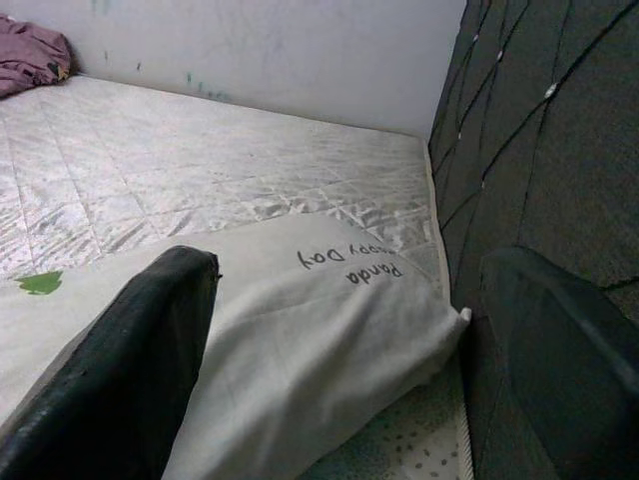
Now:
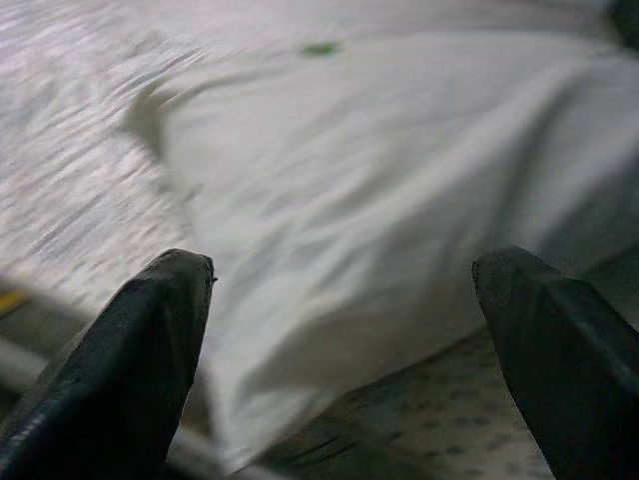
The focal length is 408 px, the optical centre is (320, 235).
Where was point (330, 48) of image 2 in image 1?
[52, 280]
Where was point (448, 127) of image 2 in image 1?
hidden
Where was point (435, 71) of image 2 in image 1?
hidden
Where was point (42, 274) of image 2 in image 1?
out of view
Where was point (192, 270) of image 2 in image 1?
on the gripper
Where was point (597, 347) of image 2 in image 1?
on the gripper
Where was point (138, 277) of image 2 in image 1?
on the gripper
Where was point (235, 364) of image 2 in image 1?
out of view
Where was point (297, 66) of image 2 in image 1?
out of view
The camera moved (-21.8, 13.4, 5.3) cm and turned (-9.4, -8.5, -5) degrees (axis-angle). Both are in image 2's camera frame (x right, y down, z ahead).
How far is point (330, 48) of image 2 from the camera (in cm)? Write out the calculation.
In image 1: (52, 280)
Lens distortion: small
Corrected for the turn = (52, 280) rotated by (9.4, 8.5, 5) degrees = (132, 193)
Disparity in x = 132 - 330 = -198 px
Pixels from centre = 132 - 320 = -188 px
Depth = (focal length · move right - pixels from centre · move ahead) / disparity = (408 · (-21.8) - (-188) · 5.3) / (-198) = (-8894.4 - (-996.4)) / (-198) = -7898 / (-198) = 39.9 cm
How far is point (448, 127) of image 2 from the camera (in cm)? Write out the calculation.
In image 1: hidden, so can't triangulate
Depth by eye ≈ 27.6 cm
